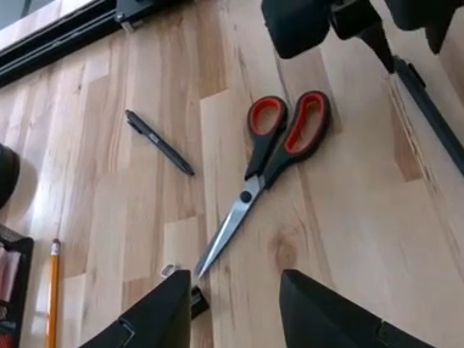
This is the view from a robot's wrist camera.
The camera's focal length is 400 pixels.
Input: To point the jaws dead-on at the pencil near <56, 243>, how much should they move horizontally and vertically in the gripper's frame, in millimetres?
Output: 173 millimeters left, 111 millimeters down.
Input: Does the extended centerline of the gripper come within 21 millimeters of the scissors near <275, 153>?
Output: No.
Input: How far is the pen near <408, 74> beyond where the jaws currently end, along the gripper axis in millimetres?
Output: 260 millimeters.
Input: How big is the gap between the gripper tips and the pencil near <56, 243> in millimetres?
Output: 357 millimeters.
